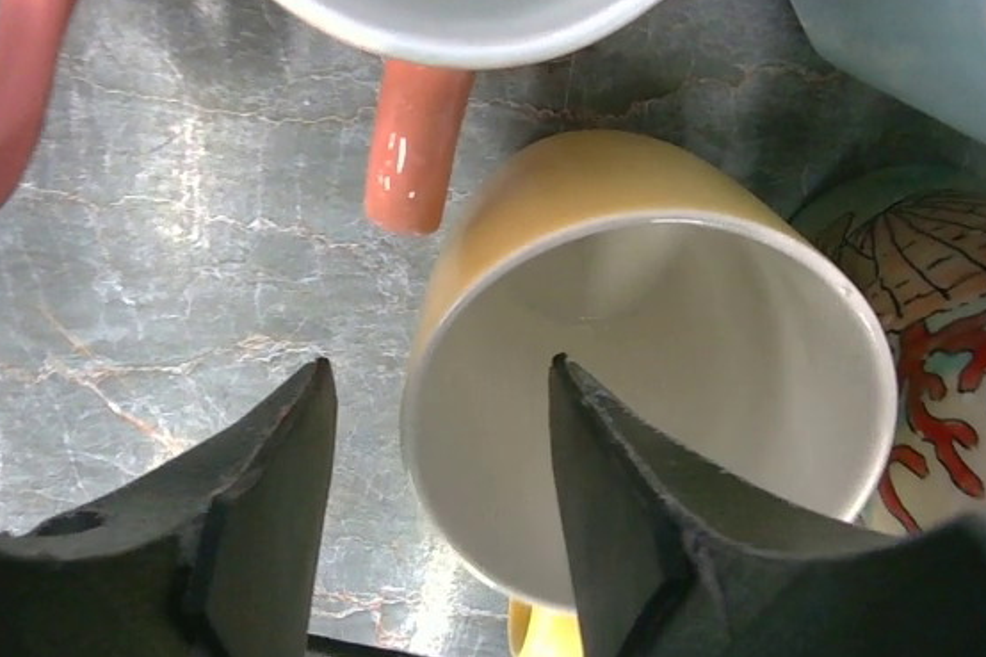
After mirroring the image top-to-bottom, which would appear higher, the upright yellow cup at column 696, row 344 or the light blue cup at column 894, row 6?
The upright yellow cup

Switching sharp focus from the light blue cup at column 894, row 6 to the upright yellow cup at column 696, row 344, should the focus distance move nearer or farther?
Farther

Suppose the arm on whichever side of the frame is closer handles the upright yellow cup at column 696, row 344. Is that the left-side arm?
No

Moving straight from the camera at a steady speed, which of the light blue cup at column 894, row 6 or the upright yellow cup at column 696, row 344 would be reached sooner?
The light blue cup

